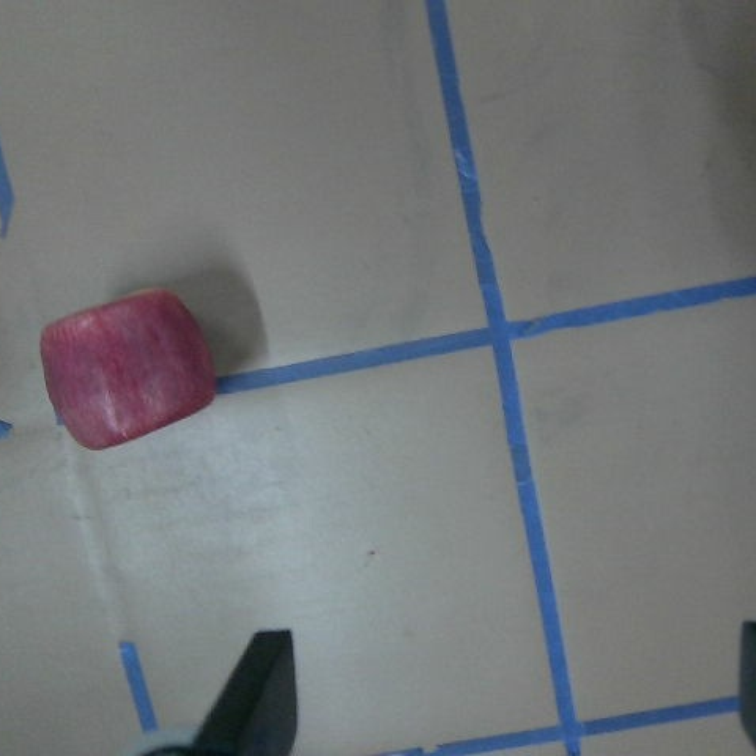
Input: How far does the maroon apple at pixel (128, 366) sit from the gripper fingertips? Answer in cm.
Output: 25.0 cm
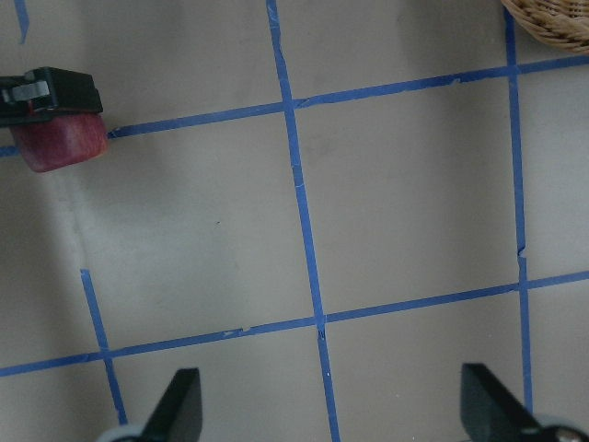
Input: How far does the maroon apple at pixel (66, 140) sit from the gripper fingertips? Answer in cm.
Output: 31.0 cm
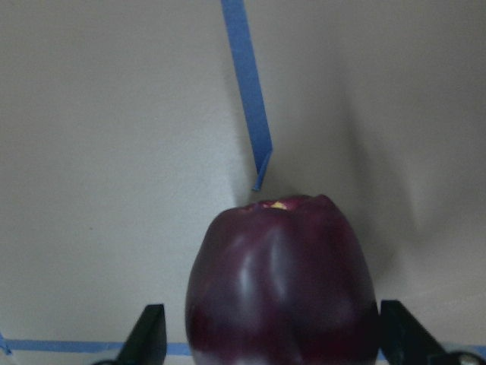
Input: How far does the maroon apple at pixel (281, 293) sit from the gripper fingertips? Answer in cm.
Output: 4.1 cm
